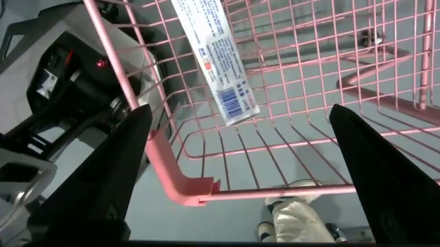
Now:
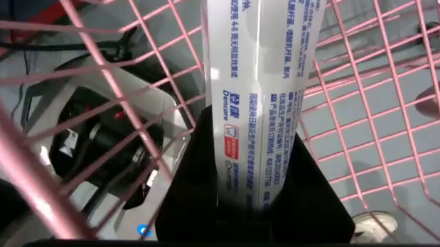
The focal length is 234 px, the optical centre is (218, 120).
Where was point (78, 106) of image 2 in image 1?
[61, 50]
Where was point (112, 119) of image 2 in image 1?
[95, 66]
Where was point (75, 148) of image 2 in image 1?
[53, 91]
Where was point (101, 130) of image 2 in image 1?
[82, 76]
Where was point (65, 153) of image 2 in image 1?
[41, 94]
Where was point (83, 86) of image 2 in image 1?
[69, 32]
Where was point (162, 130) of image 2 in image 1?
[140, 82]
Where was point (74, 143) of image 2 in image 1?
[52, 86]
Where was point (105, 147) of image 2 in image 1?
[84, 94]
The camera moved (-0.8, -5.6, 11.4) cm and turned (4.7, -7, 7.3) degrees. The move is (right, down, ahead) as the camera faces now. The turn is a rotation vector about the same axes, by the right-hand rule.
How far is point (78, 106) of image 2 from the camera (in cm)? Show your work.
Match in image 1: (61, 50)
Lens distortion: small
Corrected for the turn = (61, 50) rotated by (-4.7, 7, -7.3) degrees = (96, 91)
Parallax in x = 96 - 78 = 18 px
Pixels from centre = 96 - 218 = -122 px
Depth = (focal length · move right - pixels from centre · move ahead) / parallax = (234 · (-0.8) - (-122) · 11.4) / 18 = (-187.2 - (-1390.8)) / 18 = 1203.6 / 18 = 66.9 cm
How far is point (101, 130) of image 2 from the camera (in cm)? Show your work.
Match in image 1: (82, 76)
Lens distortion: small
Corrected for the turn = (82, 76) rotated by (-4.7, 7, -7.3) degrees = (116, 112)
Parallax in y = 112 - 130 = -18 px
Pixels from centre = 112 - 120 = -8 px
Depth = (focal length · move down - pixels from centre · move ahead) / parallax = (234 · (-5.6) - (-8) · 11.4) / (-18) = (-1310.4 - (-91.2)) / (-18) = -1219.2 / (-18) = 67.7 cm
